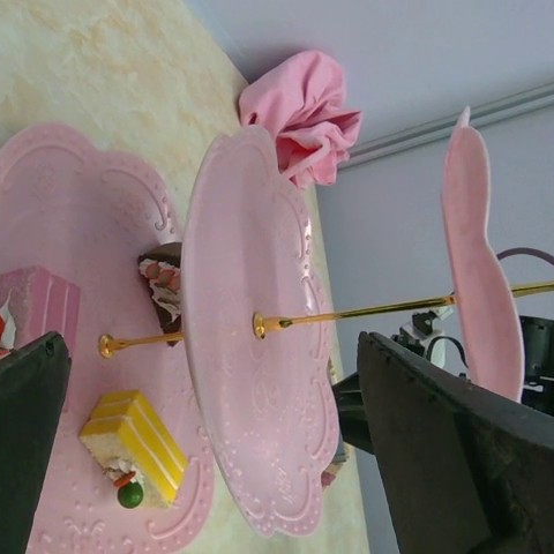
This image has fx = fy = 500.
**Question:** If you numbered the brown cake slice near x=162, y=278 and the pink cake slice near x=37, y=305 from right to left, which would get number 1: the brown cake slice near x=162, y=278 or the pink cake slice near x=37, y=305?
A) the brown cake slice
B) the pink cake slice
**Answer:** A) the brown cake slice

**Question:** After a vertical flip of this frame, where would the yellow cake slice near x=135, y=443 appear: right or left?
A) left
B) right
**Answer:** A) left

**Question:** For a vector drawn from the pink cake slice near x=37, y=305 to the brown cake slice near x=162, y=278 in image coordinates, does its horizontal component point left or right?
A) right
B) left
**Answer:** A) right

